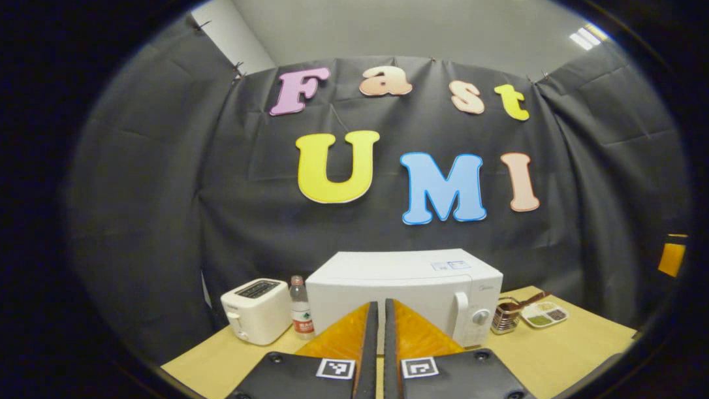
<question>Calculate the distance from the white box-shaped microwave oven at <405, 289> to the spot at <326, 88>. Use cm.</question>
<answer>106.4</answer>
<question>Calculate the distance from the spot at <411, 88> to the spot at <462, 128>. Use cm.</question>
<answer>34.6</answer>
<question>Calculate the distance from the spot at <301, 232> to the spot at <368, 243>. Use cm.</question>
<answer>26.8</answer>
